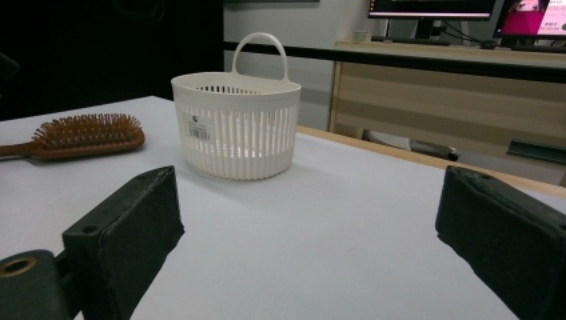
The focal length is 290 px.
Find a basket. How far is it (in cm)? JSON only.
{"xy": [236, 108], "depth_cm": 28.9}
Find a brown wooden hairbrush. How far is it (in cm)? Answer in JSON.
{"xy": [88, 135], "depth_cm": 38.3}
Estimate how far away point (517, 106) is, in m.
1.129
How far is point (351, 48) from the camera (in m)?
1.336
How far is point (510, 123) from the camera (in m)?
1.161
